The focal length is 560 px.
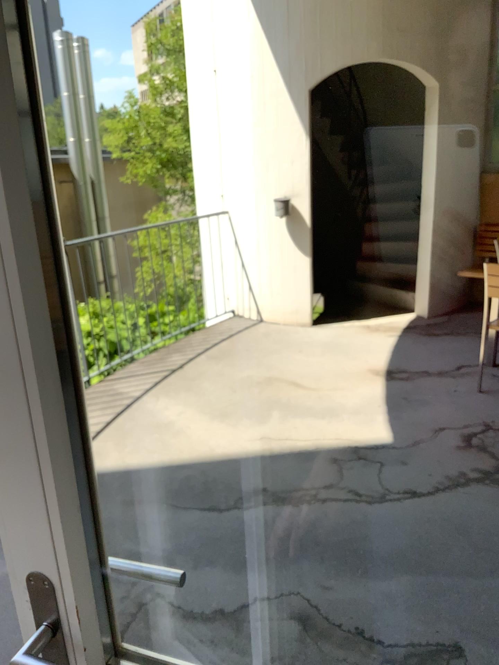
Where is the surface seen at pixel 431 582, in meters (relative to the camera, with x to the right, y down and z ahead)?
(0.41, 0.58, 1.26)

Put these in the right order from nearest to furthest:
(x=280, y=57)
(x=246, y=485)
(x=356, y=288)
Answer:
(x=356, y=288) < (x=246, y=485) < (x=280, y=57)

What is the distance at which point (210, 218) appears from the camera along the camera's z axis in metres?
1.03

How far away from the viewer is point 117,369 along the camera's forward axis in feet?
4.81

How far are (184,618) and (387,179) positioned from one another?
5.38 feet

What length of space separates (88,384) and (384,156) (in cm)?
95

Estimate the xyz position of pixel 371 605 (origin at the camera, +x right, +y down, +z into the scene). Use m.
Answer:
(0.30, 0.68, 1.35)

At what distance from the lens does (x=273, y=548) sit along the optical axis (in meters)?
2.13

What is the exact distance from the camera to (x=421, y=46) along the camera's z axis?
4.87 ft

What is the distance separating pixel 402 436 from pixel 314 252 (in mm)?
1291

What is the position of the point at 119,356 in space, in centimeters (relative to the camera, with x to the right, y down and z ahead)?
(-33, 8, 145)

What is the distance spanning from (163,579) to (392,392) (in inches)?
33.2

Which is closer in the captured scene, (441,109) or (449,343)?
(441,109)

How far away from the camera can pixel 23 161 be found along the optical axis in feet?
1.98

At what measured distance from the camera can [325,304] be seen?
7.54ft

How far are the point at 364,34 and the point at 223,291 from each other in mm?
1716

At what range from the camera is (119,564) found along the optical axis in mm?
1493

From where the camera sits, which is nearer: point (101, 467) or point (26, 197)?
point (26, 197)

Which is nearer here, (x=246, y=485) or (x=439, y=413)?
(x=439, y=413)

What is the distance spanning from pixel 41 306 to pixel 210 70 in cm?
60

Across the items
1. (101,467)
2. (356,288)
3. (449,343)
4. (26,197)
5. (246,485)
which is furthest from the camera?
(246,485)

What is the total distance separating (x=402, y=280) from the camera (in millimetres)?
1122

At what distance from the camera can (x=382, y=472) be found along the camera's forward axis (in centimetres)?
116
